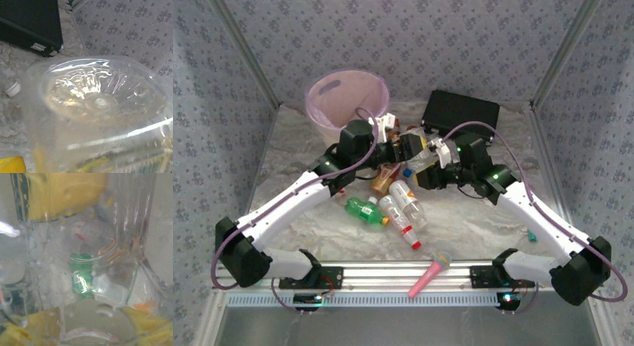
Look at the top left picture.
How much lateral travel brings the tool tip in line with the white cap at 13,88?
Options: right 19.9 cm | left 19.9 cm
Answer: left 19.9 cm
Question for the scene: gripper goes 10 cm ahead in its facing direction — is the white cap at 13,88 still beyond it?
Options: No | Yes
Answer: Yes
